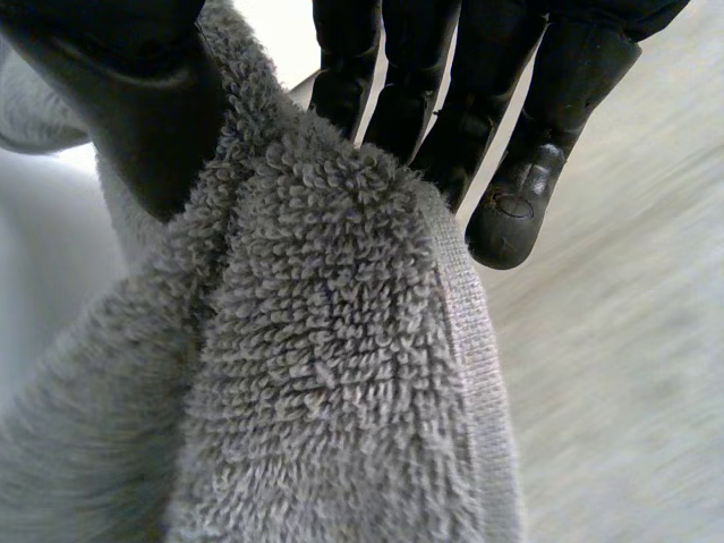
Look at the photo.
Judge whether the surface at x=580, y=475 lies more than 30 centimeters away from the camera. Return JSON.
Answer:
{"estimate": true}
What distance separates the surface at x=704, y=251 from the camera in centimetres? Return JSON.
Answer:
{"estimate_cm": 55.0}
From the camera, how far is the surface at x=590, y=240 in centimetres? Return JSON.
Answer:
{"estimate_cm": 60.1}
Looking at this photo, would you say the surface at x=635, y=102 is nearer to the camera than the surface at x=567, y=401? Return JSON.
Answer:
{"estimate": false}
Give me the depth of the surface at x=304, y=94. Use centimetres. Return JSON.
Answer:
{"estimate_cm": 87.9}
